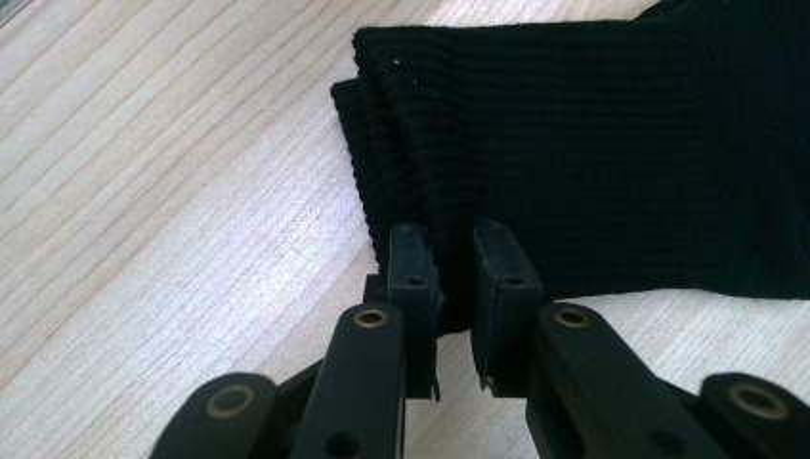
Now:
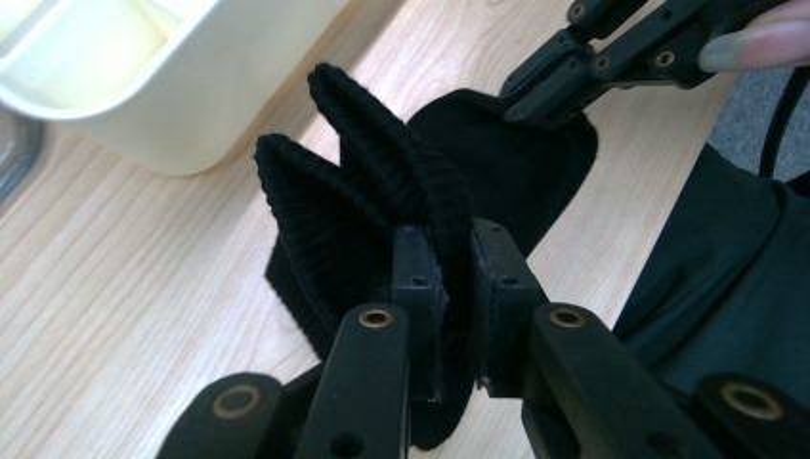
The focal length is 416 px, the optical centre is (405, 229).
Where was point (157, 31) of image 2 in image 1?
out of view
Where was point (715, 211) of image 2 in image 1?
out of view
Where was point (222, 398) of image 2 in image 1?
on the gripper
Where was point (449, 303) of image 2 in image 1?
on the gripper
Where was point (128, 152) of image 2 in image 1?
out of view
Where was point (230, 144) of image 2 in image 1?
out of view
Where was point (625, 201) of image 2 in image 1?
out of view
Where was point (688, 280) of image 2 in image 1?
out of view
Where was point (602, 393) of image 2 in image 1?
on the gripper
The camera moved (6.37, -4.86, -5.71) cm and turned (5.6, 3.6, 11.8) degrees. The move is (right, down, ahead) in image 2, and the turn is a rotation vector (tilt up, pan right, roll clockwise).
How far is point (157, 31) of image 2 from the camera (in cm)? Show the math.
Match in image 1: out of view, so can't triangulate
Estimated depth ~ 19.8 cm
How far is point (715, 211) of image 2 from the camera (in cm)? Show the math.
Match in image 1: out of view, so can't triangulate
Estimated depth ~ 27.1 cm
